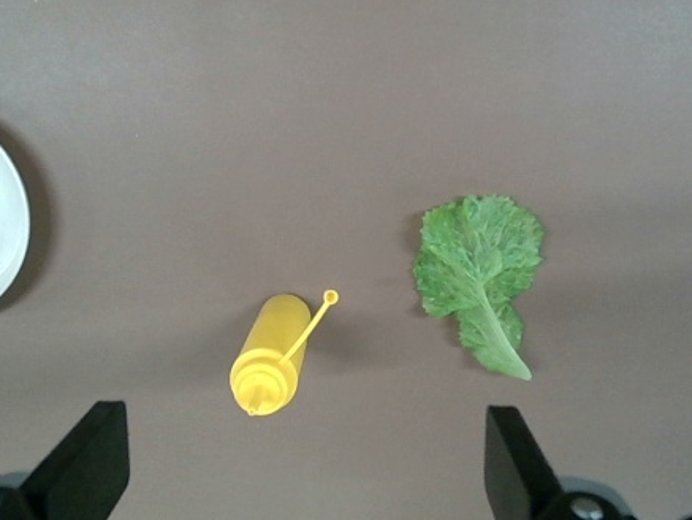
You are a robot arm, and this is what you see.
1. Which way, left or right in the camera's view, would the green lettuce leaf near (480, 251) move if kicked on the side turned toward the yellow squeeze bottle near (269, 362)?
right
2. Which of the yellow squeeze bottle near (269, 362) or the green lettuce leaf near (480, 251) has the larger y coordinate if y increases upward in the image?
the green lettuce leaf
3. To make the yellow squeeze bottle near (269, 362) bump the green lettuce leaf near (480, 251) by a sideways shove, should the shove go leftward or rightward, as the camera sees it?
rightward
